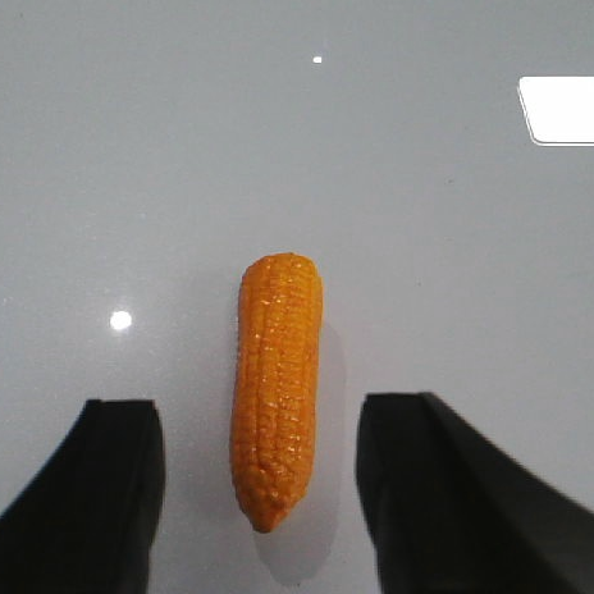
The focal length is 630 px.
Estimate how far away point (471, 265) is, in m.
0.370
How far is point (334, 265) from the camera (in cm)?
37.4
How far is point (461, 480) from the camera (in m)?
0.089
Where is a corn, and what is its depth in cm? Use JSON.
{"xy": [279, 298], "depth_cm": 30.8}
